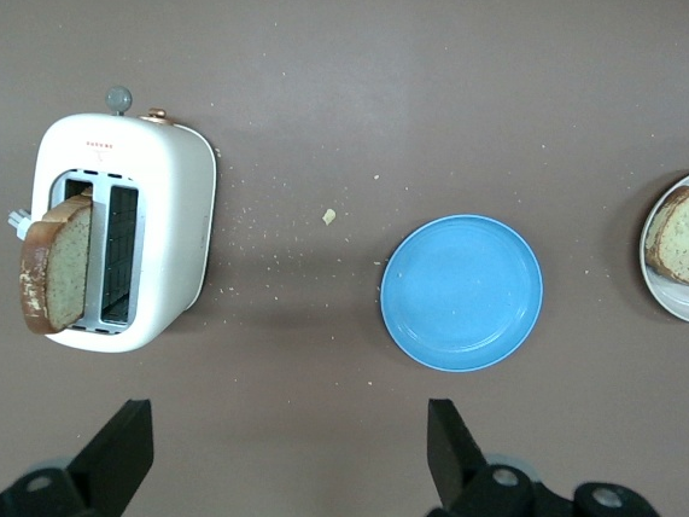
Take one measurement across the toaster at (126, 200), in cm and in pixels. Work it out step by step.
Real size ≈ 26.2 cm
Endpoints: (66, 345), (164, 112)
Size in pixels = √((164 − 66)² + (345 − 112)²) = 253 px
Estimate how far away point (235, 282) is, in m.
0.593
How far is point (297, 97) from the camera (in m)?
0.559
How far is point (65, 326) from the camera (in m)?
0.402
